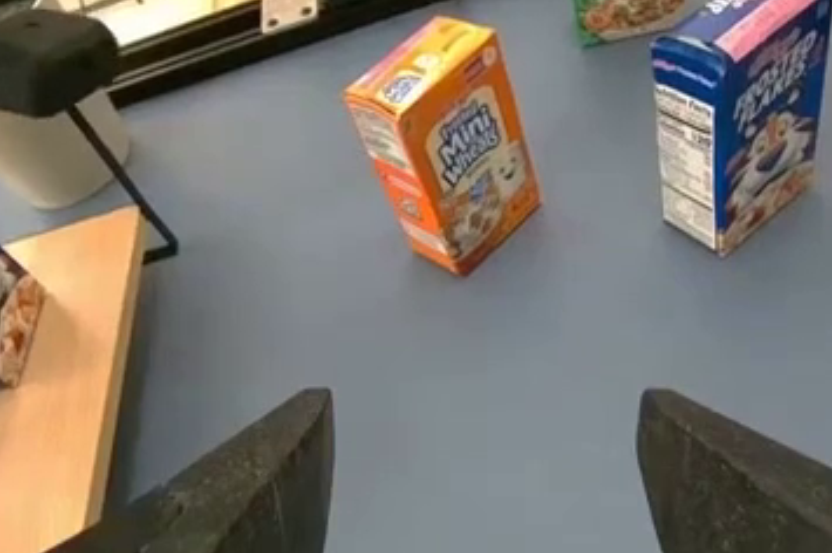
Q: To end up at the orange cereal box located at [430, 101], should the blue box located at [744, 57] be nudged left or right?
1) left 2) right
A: 1
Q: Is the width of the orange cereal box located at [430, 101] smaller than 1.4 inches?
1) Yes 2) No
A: 2
